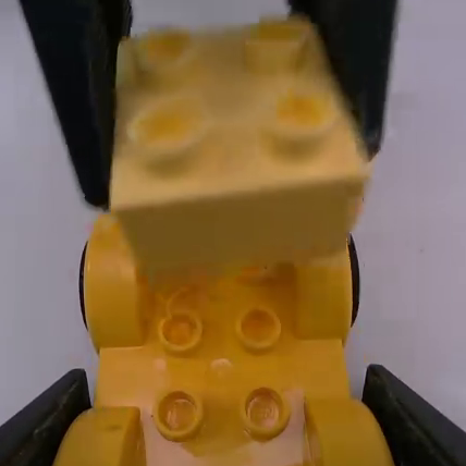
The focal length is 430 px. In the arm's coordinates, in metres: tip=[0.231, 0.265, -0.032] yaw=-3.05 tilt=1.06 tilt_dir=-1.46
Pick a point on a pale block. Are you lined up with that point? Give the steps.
Pale block: pixel (230, 179)
Spot straight below the gripper: (228, 393)
Error right in the image ~ 0.003 m
Error up in the image ~ 0.012 m
Image right, in the arm's axes = (cos(yaw), sin(yaw)) = (cos(-3.05), sin(-3.05)) = (-0.996, -0.091)
Image up, in the arm's axes = (-sin(yaw), cos(yaw)) = (0.091, -0.996)
Move = error right * image right + error up * image up = 0.003 * (-0.996, -0.091) + 0.012 * (0.091, -0.996) = (-0.002, -0.012) m
Goal = tip + move = (0.231, 0.265) + (-0.002, -0.012) = (0.229, 0.253) m
Length of the move = sqrt((-0.002)**2 + (-0.012)**2) = 0.012 m
Lined up (within 0.02 m)? 0.012 < 0.02, so yes
